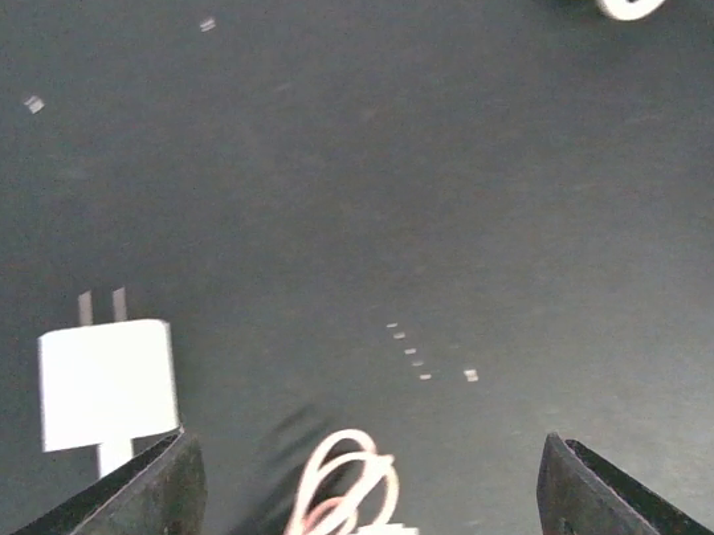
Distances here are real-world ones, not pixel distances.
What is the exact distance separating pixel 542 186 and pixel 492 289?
0.058 meters

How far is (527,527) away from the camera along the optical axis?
215 mm

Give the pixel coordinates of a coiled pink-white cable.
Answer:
[329, 510]

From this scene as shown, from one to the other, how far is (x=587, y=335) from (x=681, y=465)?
72mm

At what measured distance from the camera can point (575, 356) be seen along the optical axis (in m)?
0.233

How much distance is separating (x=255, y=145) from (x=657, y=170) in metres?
0.199

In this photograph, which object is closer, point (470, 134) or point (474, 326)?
point (474, 326)

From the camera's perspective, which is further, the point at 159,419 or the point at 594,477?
the point at 159,419

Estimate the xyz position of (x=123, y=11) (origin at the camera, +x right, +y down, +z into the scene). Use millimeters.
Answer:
(-109, -120, 249)

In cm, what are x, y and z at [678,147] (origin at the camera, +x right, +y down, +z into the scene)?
(16.5, -6.1, 26.2)

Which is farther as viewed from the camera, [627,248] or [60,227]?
[627,248]

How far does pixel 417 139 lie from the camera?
24.9cm

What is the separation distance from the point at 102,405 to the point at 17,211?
0.099 m

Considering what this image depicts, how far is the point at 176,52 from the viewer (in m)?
0.247

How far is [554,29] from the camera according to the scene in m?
0.269

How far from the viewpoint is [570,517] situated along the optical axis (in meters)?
0.077

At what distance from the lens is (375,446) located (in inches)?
8.46

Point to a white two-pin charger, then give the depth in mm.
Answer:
[106,384], 188 mm

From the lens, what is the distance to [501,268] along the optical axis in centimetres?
23.9
